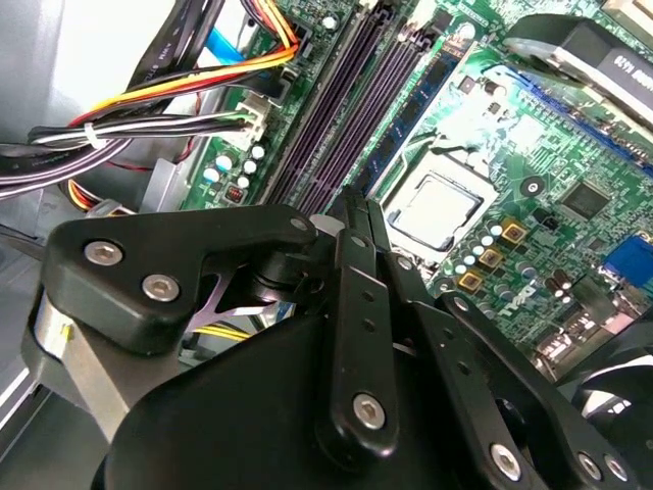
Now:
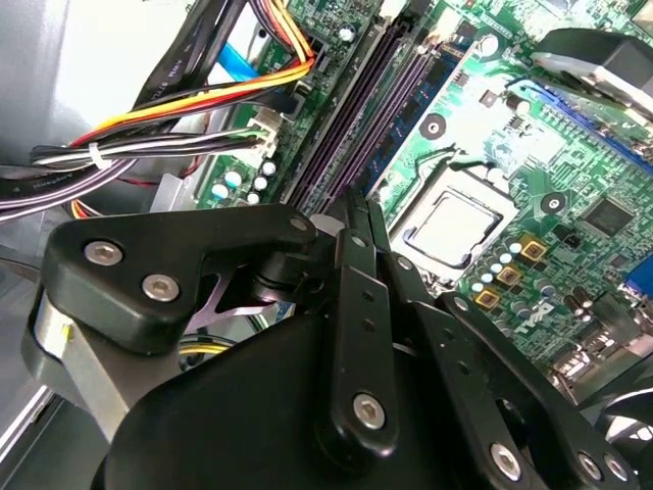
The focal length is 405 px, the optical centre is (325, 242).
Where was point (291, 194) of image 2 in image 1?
[278, 177]
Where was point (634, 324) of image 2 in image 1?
[612, 305]
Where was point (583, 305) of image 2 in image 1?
[562, 287]
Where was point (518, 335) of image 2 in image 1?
[502, 318]
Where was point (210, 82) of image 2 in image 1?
[200, 65]
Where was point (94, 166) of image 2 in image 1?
[90, 146]
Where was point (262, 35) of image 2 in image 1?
[251, 24]
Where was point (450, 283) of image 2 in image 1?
[434, 266]
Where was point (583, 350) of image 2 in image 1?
[565, 332]
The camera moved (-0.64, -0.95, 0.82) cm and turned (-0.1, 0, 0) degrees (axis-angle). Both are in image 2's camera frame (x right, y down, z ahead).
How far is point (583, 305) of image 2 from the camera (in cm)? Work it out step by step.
Same point in image 1: (562, 287)
Lens distortion: small
Without the rotation = (562, 287) rotated by (0.1, 0, 0) degrees = (562, 286)
Parallax in x = 562 − 583 = -21 px
Pixels from centre = 562 − 325 = 237 px
Depth = (focal length × move right − pixels from centre × move ahead) / parallax = (405 × (-0.64) − 237 × 0.82) / (-21) = (-259.2 − 194.34) / (-21) = -453.54 / (-21) = 21.6 cm
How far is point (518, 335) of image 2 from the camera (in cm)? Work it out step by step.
Same point in image 1: (502, 318)
Lens distortion: small
Without the rotation = (502, 318) rotated by (0.1, 0, 0) degrees = (502, 317)
Parallax in y = 317 − 335 = -18 px
Pixels from centre = 317 − 242 = 75 px
Depth = (focal length × move down − pixels from centre × move ahead) / parallax = (405 × (-0.95) − 75 × 0.82) / (-18) = (-384.75 − 61.5) / (-18) = -446.25 / (-18) = 24.8 cm
